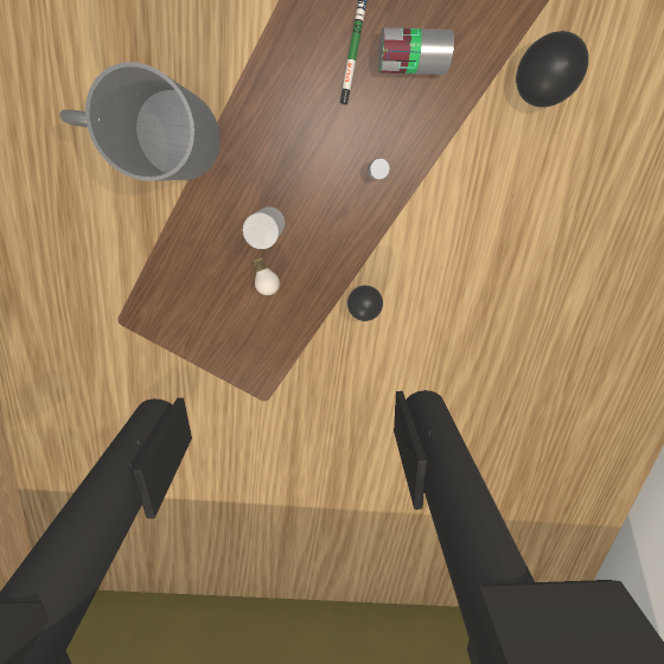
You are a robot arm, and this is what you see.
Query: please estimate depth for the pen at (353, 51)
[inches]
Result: It's 14.1 inches away.
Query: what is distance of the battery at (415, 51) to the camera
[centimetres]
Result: That's 33.8 centimetres.
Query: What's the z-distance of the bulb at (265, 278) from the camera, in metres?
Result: 0.415 metres or so.
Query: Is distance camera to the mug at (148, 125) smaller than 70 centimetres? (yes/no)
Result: Yes
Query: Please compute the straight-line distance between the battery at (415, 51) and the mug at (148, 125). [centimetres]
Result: ~25.5 centimetres
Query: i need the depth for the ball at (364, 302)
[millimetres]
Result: The ball at (364, 302) sits about 414 millimetres away.
